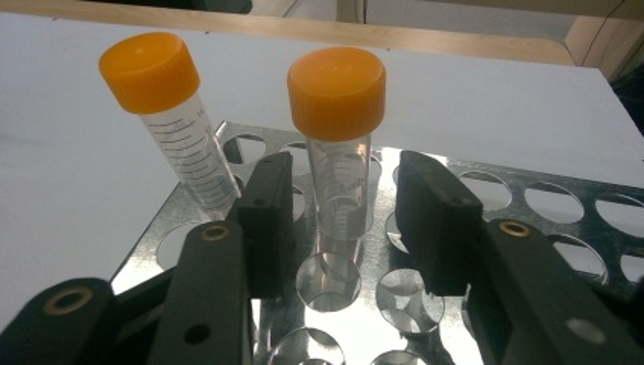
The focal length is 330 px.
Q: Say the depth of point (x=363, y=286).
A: 3.5 in
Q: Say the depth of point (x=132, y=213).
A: 8.1 in
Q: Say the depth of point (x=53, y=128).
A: 10.3 in
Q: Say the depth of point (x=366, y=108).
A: 2.6 in
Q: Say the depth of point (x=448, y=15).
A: 79.6 in
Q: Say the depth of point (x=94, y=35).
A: 14.5 in
